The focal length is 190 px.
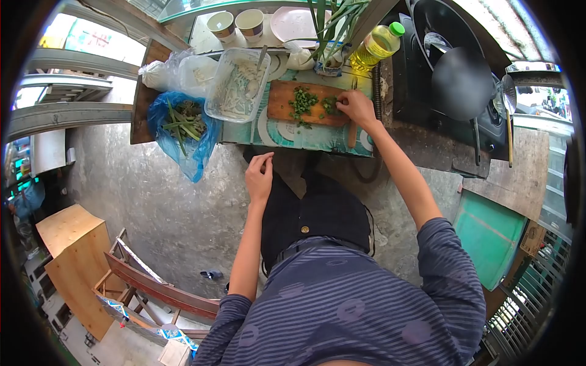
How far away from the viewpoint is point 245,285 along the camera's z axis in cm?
32.8

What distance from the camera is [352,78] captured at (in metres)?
0.49

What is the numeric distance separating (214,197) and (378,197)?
1.34 metres

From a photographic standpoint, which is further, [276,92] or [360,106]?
[276,92]

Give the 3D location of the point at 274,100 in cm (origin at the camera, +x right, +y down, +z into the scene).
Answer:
(-5.2, -22.0, 48.5)

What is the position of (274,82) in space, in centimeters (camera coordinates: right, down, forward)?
(-5.3, -27.2, 47.2)

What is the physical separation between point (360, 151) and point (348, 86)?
20.4 centimetres

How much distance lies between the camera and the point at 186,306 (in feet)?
3.91

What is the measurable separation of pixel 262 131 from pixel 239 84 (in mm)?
159

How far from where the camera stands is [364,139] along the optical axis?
1.754 feet

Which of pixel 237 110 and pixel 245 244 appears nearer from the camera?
pixel 245 244

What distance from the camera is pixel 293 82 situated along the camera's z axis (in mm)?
476

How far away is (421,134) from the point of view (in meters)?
0.54

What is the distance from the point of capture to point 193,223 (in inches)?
58.49

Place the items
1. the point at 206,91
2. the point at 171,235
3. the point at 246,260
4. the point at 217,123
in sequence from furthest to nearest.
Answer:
the point at 171,235
the point at 217,123
the point at 206,91
the point at 246,260

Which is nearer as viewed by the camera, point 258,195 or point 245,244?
point 245,244

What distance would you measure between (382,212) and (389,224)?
0.561 ft

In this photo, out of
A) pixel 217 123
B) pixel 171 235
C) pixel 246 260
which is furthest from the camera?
pixel 171 235

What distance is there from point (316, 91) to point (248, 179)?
1.008 feet

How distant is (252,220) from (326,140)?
11.90 inches

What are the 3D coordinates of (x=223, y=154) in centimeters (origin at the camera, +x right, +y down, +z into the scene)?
(-51.4, -19.1, 131.3)

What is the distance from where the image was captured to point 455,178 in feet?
5.21

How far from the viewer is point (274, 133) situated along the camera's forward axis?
20.52 inches
